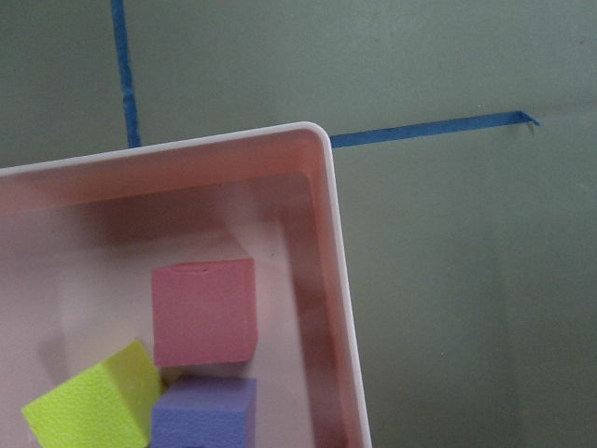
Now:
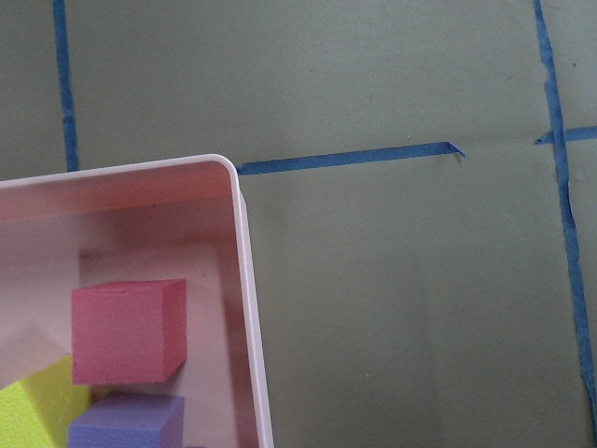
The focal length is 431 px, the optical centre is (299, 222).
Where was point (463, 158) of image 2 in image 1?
[536, 127]
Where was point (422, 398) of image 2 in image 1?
[500, 375]
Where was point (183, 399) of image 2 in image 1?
[256, 381]
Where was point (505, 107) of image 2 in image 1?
[579, 74]
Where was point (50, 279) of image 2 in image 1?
[116, 262]
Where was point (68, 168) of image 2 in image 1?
[130, 148]
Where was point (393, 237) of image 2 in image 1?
[466, 211]
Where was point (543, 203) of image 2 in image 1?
out of view
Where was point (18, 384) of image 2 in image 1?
[99, 366]
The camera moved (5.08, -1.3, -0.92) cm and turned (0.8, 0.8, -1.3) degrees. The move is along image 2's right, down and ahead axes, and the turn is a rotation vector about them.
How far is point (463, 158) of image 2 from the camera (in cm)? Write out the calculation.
In image 1: (536, 127)
Lens distortion: small
With the camera's turn undone = (536, 127) rotated by (-0.8, -0.8, 1.3) degrees = (530, 139)
Shift in x = 530 - 463 = 67 px
Pixels from centre = 530 - 299 = 231 px
Depth = (focal length · move right - pixels from centre · move ahead) / shift = (431 · 5.08 - 231 · (-0.92)) / 67 = (2189.48 - (-212.52)) / 67 = 2402 / 67 = 35.9 cm
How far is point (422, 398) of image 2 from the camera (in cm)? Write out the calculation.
In image 1: (500, 375)
Lens distortion: small
With the camera's turn undone = (500, 375) rotated by (-0.8, -0.8, 1.3) degrees = (490, 385)
Shift in x = 490 - 422 = 68 px
Pixels from centre = 490 - 299 = 191 px
Depth = (focal length · move right - pixels from centre · move ahead) / shift = (431 · 5.08 - 191 · (-0.92)) / 68 = (2189.48 - (-175.72)) / 68 = 2365.2 / 68 = 34.8 cm
